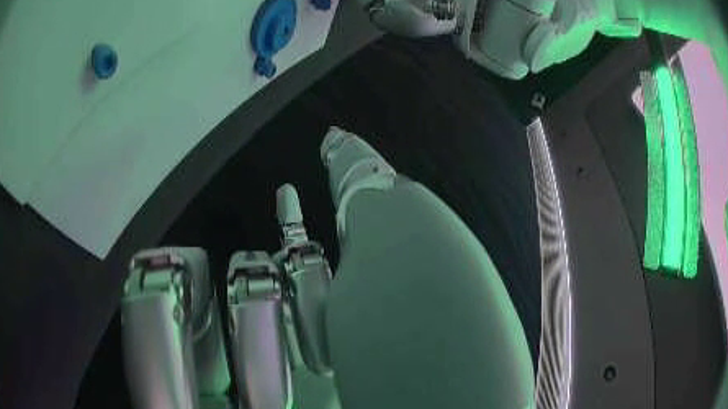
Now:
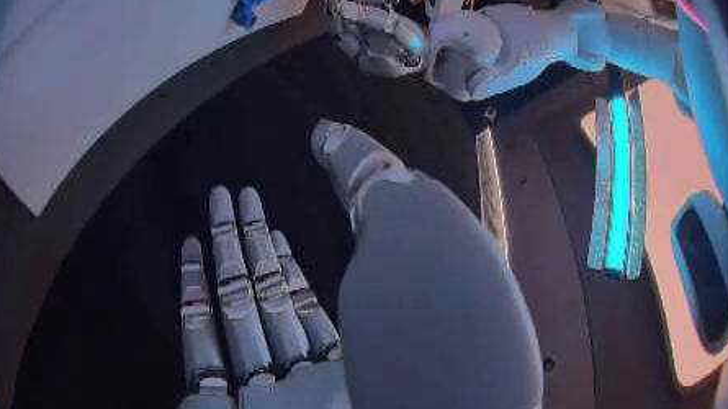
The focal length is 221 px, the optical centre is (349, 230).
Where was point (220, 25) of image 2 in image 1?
[246, 79]
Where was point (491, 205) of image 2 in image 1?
[547, 202]
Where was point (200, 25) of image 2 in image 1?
[225, 86]
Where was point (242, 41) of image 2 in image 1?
[271, 85]
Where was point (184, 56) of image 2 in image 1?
[216, 114]
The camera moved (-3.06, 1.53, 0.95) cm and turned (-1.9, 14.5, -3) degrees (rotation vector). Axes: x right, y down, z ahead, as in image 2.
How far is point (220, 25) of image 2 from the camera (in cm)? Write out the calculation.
In image 1: (246, 79)
Lens distortion: too large to triangulate
Depth by eye ≈ 16.4 cm
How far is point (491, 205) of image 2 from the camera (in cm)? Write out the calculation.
In image 1: (547, 202)
Lens distortion: too large to triangulate
Depth by eye ≈ 195.7 cm
